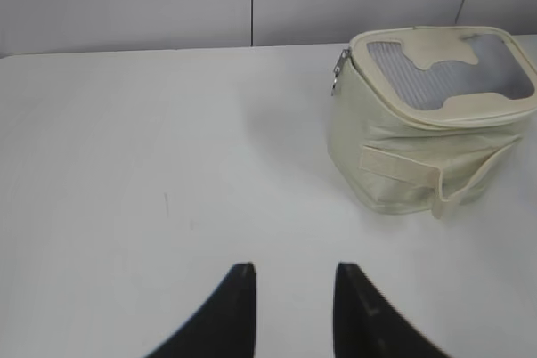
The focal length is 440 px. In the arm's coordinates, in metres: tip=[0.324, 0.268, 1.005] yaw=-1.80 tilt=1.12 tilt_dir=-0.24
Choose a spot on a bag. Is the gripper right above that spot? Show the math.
Bag: pixel (428, 126)
Spot straight below the gripper: below the image
Error right in the image ≈ 0.125 m
Error up in the image ≈ 0.236 m
Image right, in the arm's axes = (cos(yaw), sin(yaw)) = (cos(-1.80), sin(-1.80)) = (-0.227, -0.974)
Image up, in the arm's axes = (-sin(yaw), cos(yaw)) = (0.974, -0.227)
Move = error right × image right + error up × image up = 0.125 × (-0.227, -0.974) + 0.236 × (0.974, -0.227) = (0.201, -0.175) m
Target = tip + move = (0.324, 0.268) + (0.201, -0.175) = (0.525, 0.093) m
Distance to move = √(0.201² + (-0.175)²) = 0.267 m
Lined up (within 0.02 m)? 0.267 ≥ 0.02, so no
